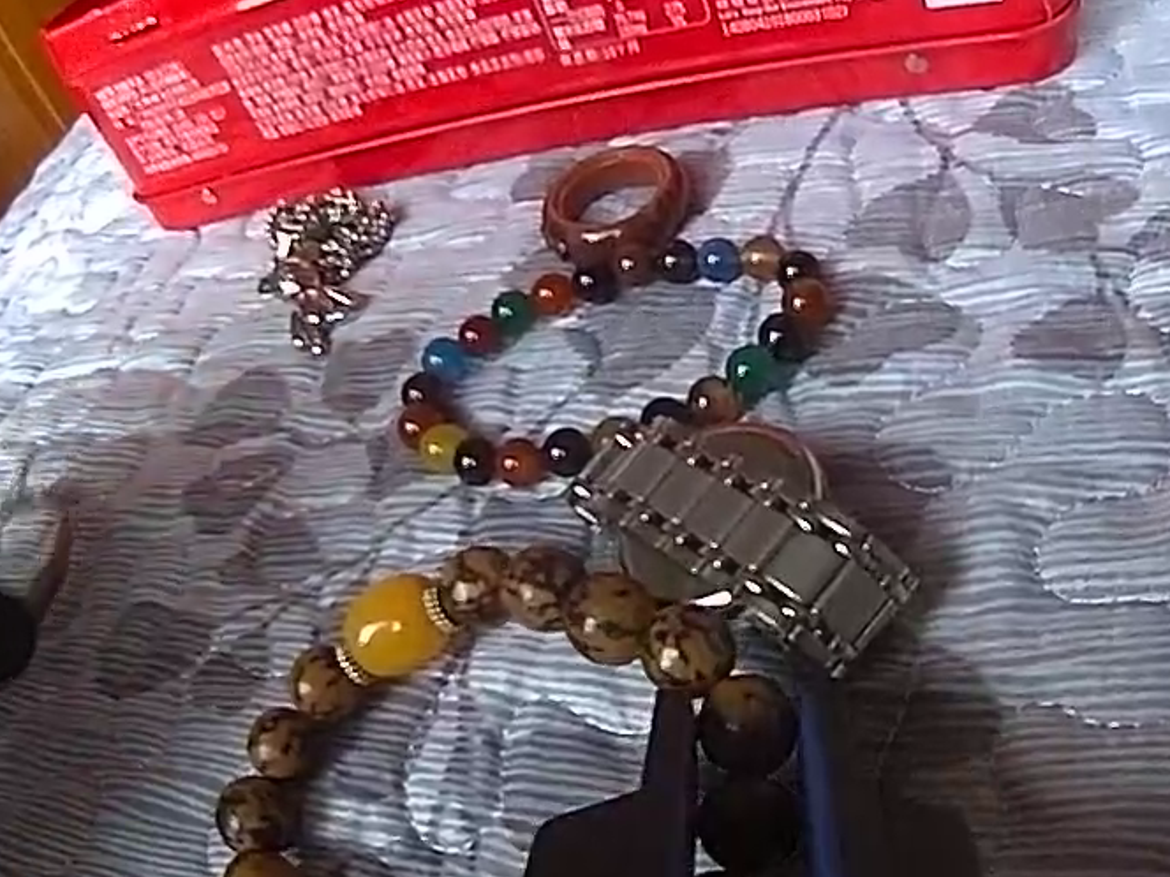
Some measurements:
If this image were displayed mirrored, would the metal watch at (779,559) show up on the right or left half?
A: right B: left
Answer:
B
Which image direction, right or left, takes a centred tool toward the metal watch?
A: left B: right
Answer:
B
